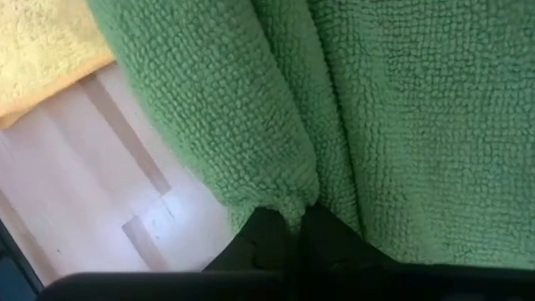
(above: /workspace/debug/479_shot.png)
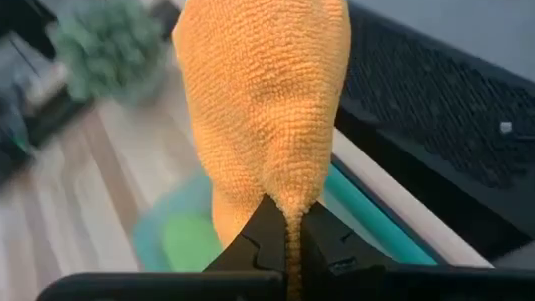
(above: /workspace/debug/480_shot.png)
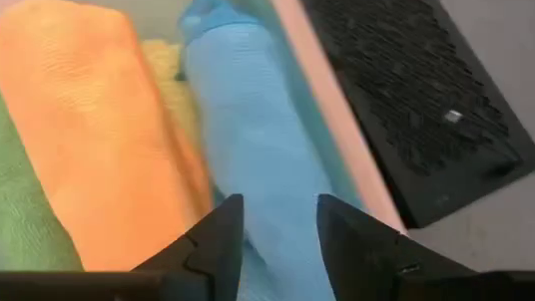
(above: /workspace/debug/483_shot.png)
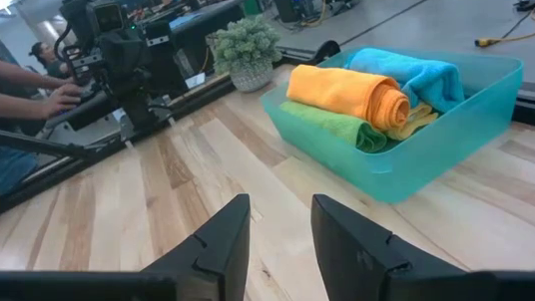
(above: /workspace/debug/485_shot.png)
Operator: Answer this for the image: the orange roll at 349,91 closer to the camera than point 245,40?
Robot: Yes
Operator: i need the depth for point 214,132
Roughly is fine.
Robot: 0.60m
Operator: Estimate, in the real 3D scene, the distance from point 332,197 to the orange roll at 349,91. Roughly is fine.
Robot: 0.13m
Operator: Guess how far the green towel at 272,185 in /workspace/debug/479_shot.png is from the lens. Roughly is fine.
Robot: 0.09m
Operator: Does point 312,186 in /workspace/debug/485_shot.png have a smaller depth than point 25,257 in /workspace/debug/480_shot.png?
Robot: Yes
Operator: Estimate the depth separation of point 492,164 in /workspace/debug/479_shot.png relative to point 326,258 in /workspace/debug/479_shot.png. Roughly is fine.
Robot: 0.03m
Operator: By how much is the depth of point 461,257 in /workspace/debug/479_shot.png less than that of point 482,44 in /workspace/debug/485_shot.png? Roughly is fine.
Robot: 2.62m
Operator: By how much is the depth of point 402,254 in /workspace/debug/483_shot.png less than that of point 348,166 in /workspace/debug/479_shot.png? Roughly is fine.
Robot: 0.03m
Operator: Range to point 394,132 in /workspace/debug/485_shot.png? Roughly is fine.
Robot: 0.37m
